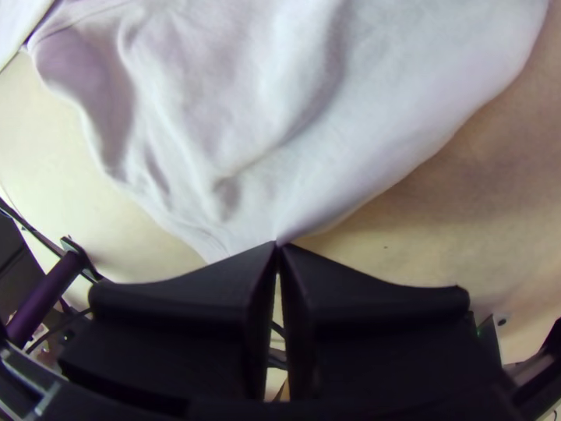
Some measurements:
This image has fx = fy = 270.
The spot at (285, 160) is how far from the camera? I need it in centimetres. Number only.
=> 10.2
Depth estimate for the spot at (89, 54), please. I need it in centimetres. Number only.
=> 9.1
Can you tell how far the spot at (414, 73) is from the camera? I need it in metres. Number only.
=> 0.071
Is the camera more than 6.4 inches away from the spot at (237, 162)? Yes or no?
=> no
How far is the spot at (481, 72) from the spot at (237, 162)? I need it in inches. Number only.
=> 3.9
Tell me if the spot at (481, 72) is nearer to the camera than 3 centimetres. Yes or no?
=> no
